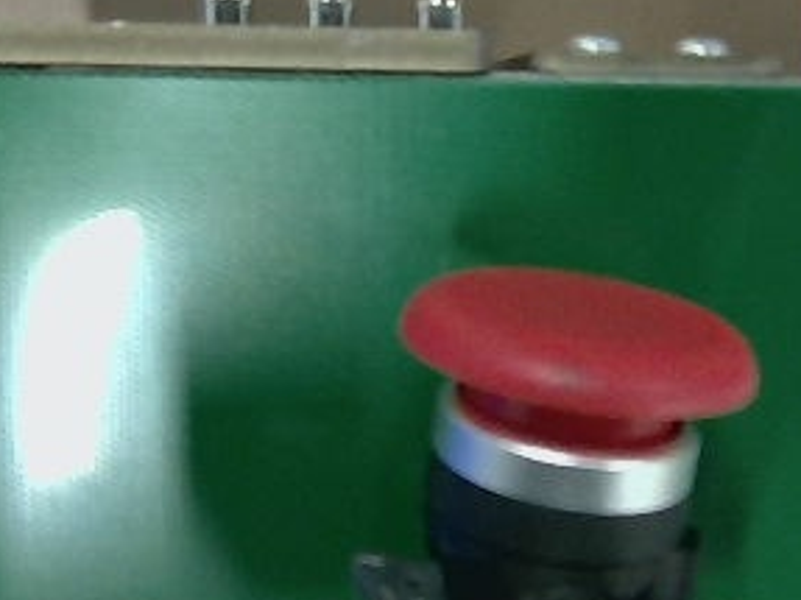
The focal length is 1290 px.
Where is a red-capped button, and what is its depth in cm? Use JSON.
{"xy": [531, 341], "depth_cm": 13.6}
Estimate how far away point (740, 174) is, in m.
0.175
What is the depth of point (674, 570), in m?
0.142
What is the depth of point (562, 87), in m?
0.172
